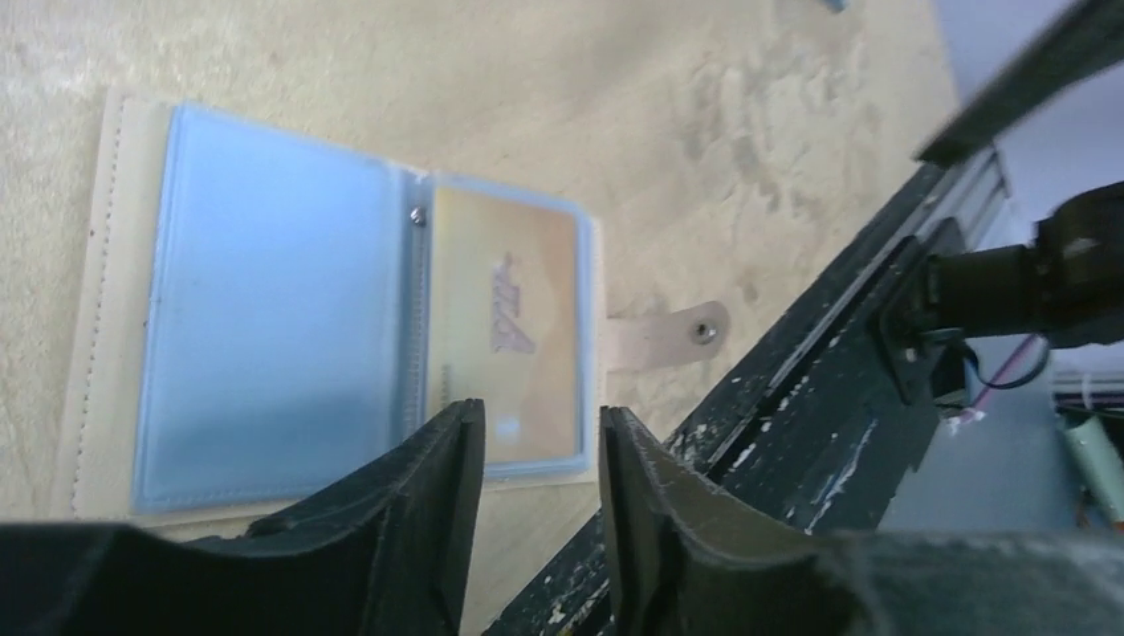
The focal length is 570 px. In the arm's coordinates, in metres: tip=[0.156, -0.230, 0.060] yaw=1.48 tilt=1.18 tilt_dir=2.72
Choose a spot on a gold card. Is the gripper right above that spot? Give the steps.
Gold card: at (505, 343)
Going straight down, the gripper lands at: (455, 421)
Error right in the picture ≈ 0.012 m
Error up in the picture ≈ 0.025 m
Picture right, in the arm's axes = (cos(yaw), sin(yaw)) = (cos(1.48), sin(1.48)) = (0.091, 0.996)
Picture up, in the arm's axes = (-sin(yaw), cos(yaw)) = (-0.996, 0.091)
Move = error right * picture right + error up * picture up = 0.012 * (0.091, 0.996) + 0.025 * (-0.996, 0.091) = (-0.024, 0.014) m
Target = tip + move = (0.156, -0.230) + (-0.024, 0.014) = (0.132, -0.216) m
Length of the move = sqrt((-0.024)^2 + 0.014^2) = 0.028 m
Lined up (within 0.02 m)? 0.028 >= 0.02, so no
